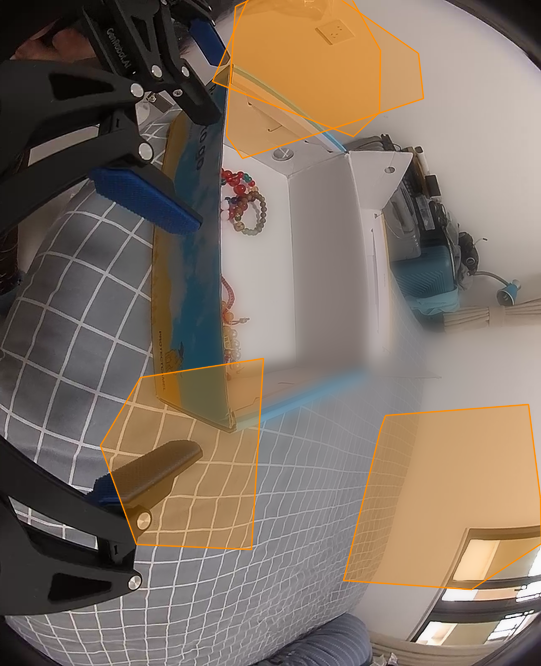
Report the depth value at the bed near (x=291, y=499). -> 38.8cm
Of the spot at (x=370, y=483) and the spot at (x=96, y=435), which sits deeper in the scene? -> the spot at (x=370, y=483)
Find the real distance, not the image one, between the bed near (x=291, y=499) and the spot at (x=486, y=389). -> 108.2cm
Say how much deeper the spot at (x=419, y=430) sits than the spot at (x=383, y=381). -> 22.2cm
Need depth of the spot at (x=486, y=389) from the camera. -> 85.9cm
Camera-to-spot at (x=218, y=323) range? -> 14.9cm
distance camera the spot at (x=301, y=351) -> 38.3cm
